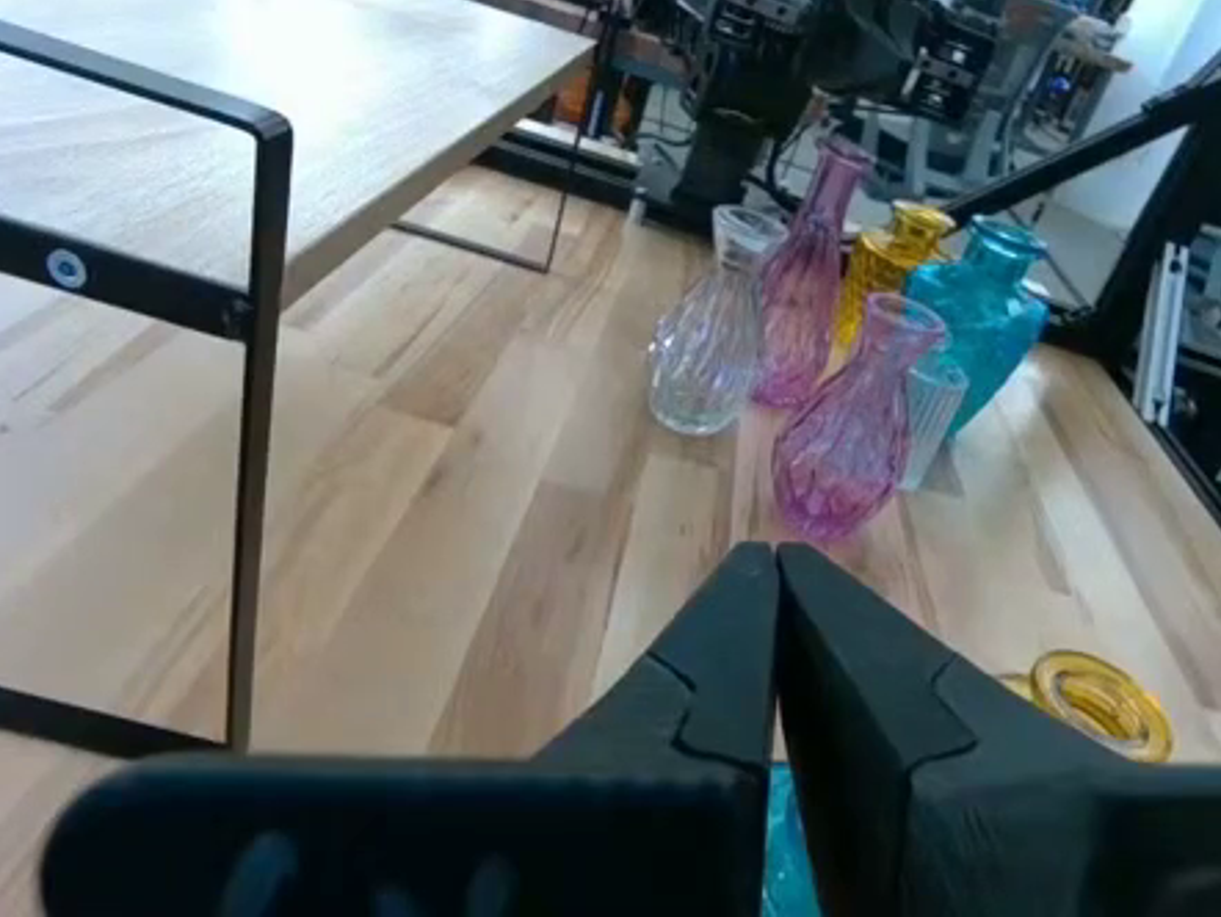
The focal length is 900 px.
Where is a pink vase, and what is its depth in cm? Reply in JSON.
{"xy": [841, 448], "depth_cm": 39.8}
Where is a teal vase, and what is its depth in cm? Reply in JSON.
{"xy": [993, 313], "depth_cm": 50.2}
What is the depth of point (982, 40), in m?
0.56
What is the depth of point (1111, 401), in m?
0.70
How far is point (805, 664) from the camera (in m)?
0.08
